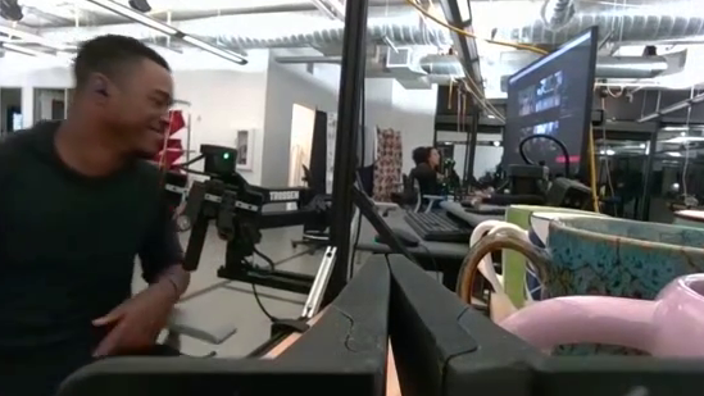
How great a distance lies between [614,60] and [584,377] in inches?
233.38

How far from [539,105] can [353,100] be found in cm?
81.0

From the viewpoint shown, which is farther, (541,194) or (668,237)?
(541,194)

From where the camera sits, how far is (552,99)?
125.0 cm

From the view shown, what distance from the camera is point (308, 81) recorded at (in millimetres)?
5702

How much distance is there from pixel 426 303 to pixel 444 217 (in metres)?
1.480

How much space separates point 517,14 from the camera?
414.7cm

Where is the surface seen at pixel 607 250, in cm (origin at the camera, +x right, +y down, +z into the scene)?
(14.6, 3.0, 23.6)

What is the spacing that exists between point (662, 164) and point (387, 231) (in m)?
5.555

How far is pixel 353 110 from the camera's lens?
81.8 cm

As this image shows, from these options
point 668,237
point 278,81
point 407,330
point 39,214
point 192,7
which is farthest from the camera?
point 278,81

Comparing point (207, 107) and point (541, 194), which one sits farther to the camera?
point (207, 107)

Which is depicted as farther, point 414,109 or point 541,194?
point 414,109

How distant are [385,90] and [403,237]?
4477 mm

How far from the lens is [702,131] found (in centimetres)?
483.1

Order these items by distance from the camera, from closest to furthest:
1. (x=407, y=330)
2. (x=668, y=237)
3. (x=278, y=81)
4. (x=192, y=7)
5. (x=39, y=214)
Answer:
(x=407, y=330), (x=668, y=237), (x=39, y=214), (x=192, y=7), (x=278, y=81)

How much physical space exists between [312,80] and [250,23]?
1.143 metres

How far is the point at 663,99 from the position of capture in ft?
16.302

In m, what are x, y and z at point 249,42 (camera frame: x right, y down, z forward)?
(-1.232, -1.861, 4.977)

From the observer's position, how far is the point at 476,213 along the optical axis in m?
1.375

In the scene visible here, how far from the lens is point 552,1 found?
148.19 inches

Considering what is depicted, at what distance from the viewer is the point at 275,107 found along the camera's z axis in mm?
5521

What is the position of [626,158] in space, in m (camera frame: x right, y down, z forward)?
(3.327, -0.482, 5.011)
